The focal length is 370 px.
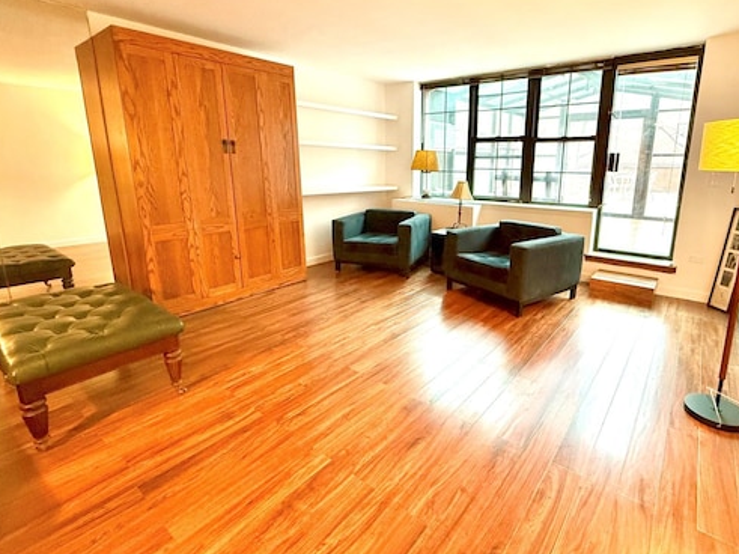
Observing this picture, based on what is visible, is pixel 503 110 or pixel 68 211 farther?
pixel 503 110

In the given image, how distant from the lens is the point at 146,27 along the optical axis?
309cm

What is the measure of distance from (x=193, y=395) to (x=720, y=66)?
4.71 metres

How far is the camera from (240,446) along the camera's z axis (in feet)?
6.20

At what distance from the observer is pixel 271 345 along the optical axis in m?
2.81

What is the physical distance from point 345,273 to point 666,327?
3.20 metres

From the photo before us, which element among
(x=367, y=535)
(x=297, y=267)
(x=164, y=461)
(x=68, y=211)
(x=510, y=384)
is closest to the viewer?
(x=367, y=535)

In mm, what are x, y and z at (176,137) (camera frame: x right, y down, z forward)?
(-1479, -1105, 3005)

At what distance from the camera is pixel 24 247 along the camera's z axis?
9.30 feet

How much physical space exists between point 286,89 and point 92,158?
1.67m

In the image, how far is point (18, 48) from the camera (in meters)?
2.66

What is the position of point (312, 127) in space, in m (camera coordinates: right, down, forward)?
(-0.67, -1.84, 4.48)

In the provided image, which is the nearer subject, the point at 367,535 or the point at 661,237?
the point at 367,535

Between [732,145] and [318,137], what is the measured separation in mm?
4026

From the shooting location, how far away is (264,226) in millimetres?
3730

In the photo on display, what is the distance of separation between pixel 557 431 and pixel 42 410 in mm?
2397

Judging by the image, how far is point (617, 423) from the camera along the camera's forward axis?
72.2 inches

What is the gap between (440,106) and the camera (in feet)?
16.3

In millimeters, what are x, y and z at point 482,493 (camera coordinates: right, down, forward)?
(466, 860, 1537)

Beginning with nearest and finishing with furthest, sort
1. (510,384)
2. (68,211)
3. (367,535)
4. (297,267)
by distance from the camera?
(367,535)
(510,384)
(68,211)
(297,267)

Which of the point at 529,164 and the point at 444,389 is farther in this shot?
the point at 529,164

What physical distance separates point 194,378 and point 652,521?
7.83 ft

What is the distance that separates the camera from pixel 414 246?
13.6ft
